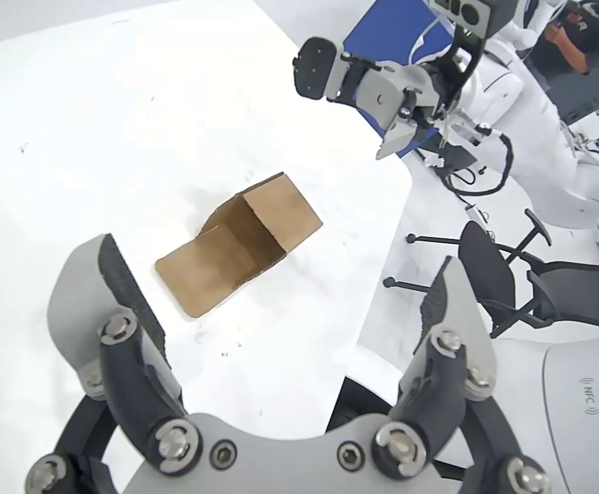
Q: Quick sanity check: the point at (131, 377) more than 0.1 meters out from the camera?
A: no
Q: Tell me the distance between the camera and the point at (445, 430). I need it in metres.
A: 0.069 meters
Q: For this photo, is the point at (47, 422) or the point at (173, 174) closer to the camera?
A: the point at (47, 422)
Q: Is the separation between the point at (573, 328) and the camera under 7 meters?
A: yes
Q: From where the camera stands, is the point at (135, 228) or the point at (364, 466) closer?
A: the point at (364, 466)
